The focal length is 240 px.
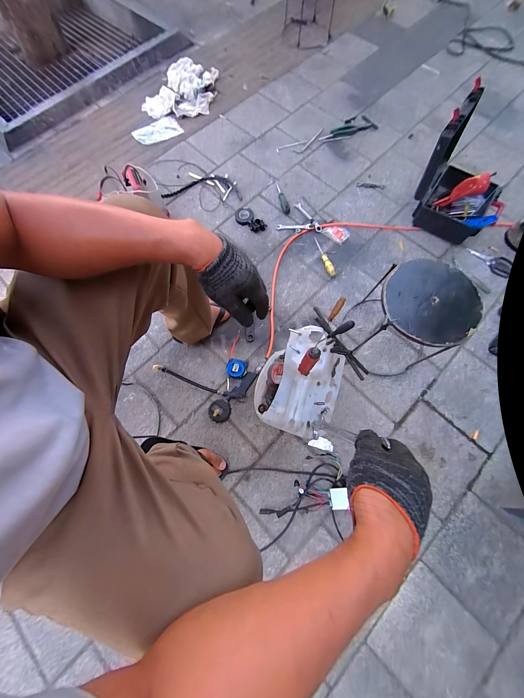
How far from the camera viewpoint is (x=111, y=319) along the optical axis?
38.7cm

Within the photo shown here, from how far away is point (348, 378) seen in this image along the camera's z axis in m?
0.823

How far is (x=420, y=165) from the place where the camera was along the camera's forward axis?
1.046 m

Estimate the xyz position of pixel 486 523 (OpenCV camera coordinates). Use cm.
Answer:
(62.9, 48.8, 67.4)

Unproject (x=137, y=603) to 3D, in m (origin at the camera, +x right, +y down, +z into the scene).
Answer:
(-0.125, 0.256, 0.242)

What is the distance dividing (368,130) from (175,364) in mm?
1404

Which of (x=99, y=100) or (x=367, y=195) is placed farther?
(x=99, y=100)

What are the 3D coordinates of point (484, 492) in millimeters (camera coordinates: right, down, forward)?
(647, 419, 702)

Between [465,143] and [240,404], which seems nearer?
[240,404]

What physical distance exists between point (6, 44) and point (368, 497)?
270.4cm

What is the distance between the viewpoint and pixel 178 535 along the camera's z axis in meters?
0.276

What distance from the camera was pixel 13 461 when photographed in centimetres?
20.4

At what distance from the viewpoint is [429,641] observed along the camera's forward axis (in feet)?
1.996

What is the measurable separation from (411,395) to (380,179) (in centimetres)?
95.8

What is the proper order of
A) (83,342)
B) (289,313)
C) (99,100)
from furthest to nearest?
(99,100) > (289,313) > (83,342)

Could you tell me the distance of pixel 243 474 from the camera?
29.26 inches

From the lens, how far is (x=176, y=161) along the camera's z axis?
1.103m

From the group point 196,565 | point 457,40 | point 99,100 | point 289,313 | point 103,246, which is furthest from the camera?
point 457,40

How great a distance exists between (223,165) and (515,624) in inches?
70.77

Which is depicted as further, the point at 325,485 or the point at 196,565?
the point at 325,485

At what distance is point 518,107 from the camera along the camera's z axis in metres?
1.191

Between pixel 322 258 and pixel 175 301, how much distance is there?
0.635 metres

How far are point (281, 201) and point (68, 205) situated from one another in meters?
0.926
